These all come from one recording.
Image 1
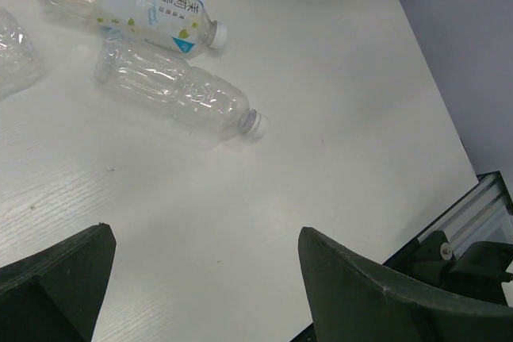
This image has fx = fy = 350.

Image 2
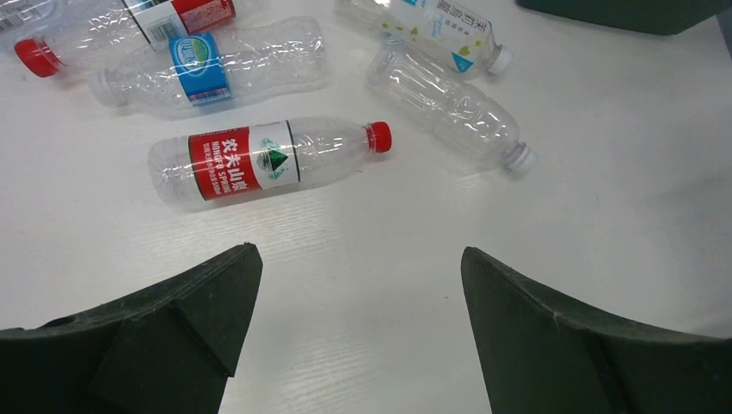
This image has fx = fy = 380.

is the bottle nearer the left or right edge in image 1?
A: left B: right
A
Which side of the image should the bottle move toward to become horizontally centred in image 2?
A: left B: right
B
